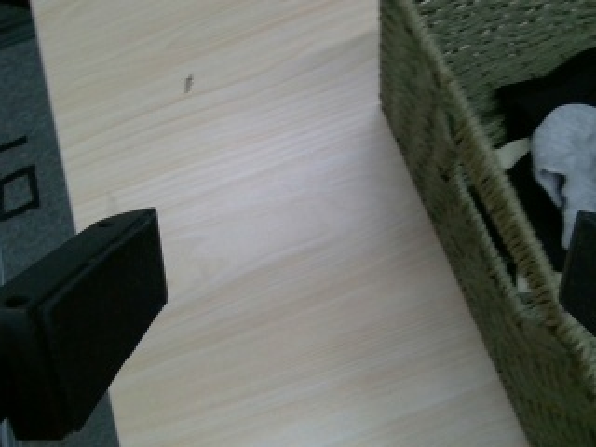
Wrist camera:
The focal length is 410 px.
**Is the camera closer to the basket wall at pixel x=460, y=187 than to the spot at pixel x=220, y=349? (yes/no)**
Yes

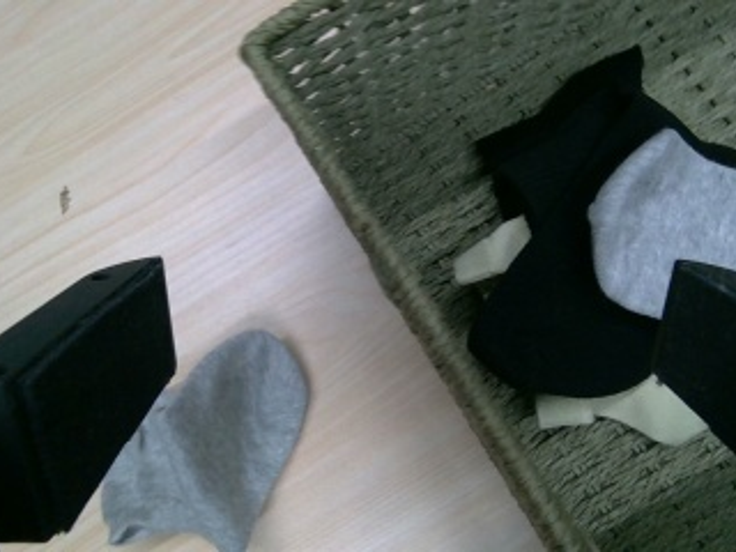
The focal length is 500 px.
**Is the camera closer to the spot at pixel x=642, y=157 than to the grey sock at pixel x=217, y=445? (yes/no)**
Yes

